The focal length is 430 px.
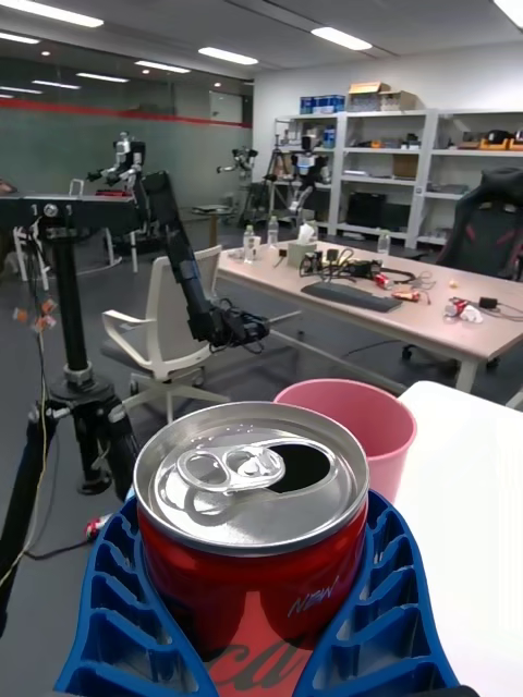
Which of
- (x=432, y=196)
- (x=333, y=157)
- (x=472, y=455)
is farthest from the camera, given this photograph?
(x=333, y=157)

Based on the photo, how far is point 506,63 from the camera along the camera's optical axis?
18.361ft

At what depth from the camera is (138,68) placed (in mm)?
6612

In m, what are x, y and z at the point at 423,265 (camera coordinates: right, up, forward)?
(0.962, 0.501, 2.495)

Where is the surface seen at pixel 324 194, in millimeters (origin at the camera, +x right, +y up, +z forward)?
(1140, 2738, 7467)

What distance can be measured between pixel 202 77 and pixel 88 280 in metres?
4.716

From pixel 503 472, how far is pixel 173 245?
676mm

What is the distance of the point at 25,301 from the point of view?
159.90 inches

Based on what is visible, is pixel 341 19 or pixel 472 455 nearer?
pixel 472 455

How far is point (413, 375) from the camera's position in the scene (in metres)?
2.891

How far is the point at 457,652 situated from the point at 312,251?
207.6 centimetres

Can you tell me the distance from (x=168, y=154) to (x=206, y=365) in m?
5.529

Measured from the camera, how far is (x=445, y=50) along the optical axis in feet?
19.573

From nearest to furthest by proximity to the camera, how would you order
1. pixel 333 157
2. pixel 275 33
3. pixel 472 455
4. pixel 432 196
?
pixel 472 455 → pixel 275 33 → pixel 432 196 → pixel 333 157

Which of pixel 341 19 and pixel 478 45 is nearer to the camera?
pixel 341 19

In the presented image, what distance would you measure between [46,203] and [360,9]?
5777mm

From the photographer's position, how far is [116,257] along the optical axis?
18.557 feet

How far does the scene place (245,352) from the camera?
317.8 cm

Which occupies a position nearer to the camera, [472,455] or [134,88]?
[472,455]

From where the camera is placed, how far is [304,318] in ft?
12.751

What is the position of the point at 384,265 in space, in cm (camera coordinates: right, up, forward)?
(71.6, 48.9, 244.3)

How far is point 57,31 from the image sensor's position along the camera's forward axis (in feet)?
18.487

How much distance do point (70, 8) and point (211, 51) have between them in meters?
2.098
